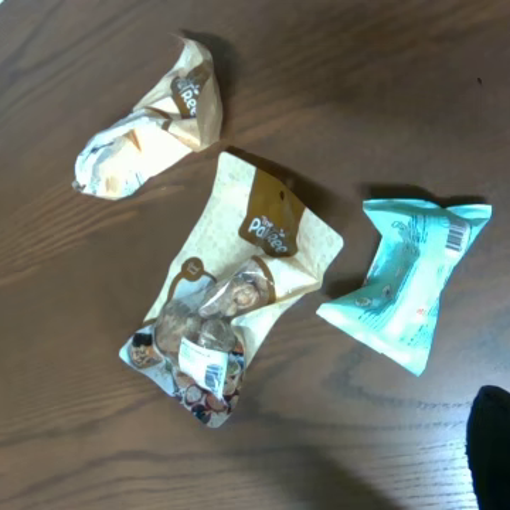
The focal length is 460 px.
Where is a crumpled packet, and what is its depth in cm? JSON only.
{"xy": [148, 128], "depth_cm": 41.6}
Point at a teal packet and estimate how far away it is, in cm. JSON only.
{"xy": [403, 276], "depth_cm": 31.7}
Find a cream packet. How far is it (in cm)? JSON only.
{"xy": [231, 296], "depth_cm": 39.2}
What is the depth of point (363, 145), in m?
0.374
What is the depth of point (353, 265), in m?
0.375
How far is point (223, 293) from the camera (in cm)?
39.4
